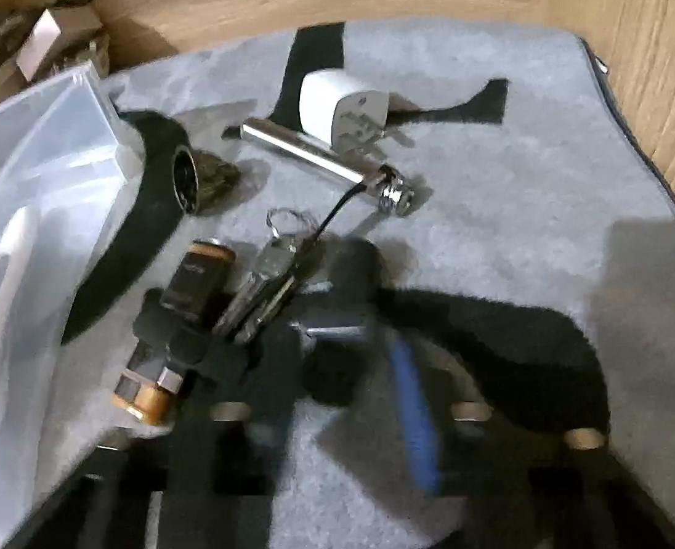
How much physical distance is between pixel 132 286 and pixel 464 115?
196 millimetres

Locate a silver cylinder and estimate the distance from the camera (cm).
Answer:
[319,160], 17.3 cm

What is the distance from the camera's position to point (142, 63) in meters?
0.328

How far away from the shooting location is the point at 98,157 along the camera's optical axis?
19.7 centimetres

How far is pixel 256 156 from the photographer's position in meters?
0.196

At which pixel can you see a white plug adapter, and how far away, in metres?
(341, 111), 0.167 metres

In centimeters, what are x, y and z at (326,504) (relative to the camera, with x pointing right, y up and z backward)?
(-0.4, -7.2, -10.4)

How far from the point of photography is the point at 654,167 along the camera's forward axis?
0.147 m

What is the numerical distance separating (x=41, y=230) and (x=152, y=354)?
153 millimetres

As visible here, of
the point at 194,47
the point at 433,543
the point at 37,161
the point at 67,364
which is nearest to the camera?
the point at 433,543

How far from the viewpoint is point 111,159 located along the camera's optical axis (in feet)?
0.645

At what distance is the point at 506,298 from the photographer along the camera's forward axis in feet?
0.434

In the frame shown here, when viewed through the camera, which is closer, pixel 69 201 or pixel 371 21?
pixel 69 201

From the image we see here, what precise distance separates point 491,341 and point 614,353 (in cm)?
4.9

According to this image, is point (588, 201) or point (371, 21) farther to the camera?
point (371, 21)

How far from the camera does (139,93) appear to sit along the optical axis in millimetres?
262

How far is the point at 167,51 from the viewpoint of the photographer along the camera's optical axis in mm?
320

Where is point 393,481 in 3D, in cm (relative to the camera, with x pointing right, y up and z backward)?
(1.7, -6.5, -10.5)

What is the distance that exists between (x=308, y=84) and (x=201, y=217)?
85 mm
